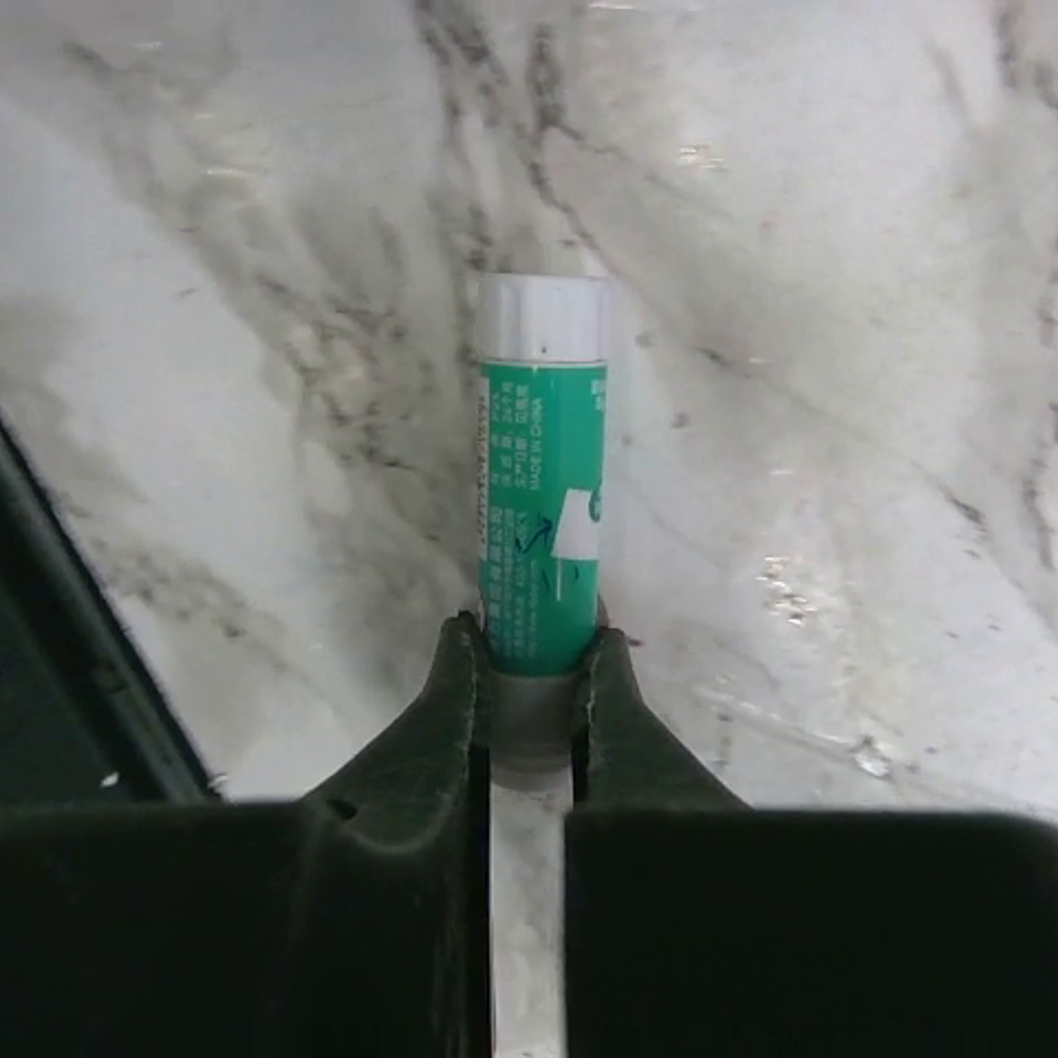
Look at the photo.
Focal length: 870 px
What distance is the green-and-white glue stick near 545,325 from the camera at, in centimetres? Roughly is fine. I'd say 12 centimetres.
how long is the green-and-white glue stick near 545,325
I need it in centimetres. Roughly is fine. I'd guess 6 centimetres.
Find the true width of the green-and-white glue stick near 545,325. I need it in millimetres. It measures about 18 millimetres.
